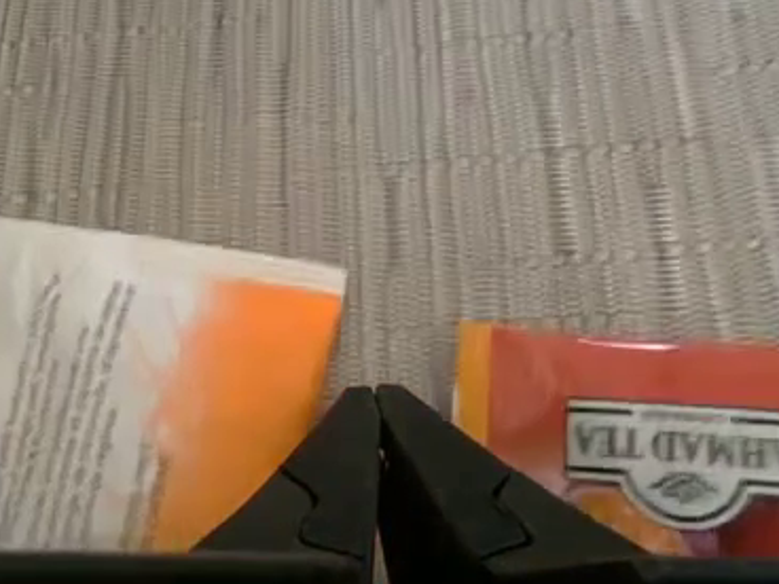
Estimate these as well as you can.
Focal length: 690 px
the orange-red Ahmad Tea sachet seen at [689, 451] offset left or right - right by 2in
